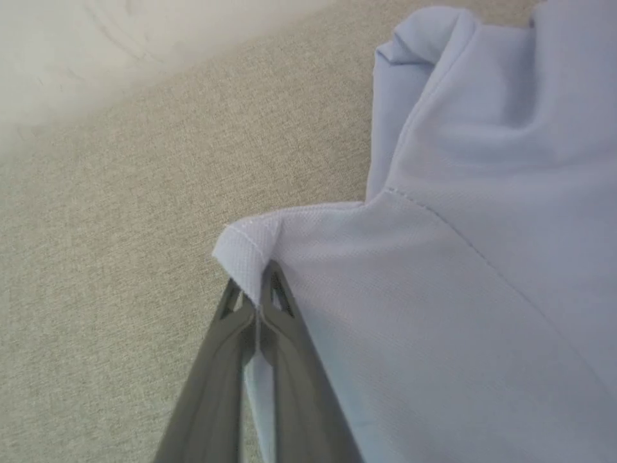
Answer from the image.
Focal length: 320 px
Distance of pixel <32, 297> from camera < 7 cm? Yes or no? -> no
Distance of pixel <294, 129> from camera < 10 cm? Yes or no? -> no
Distance of pixel <187, 110> from camera < 40 cm? Yes or no? -> yes
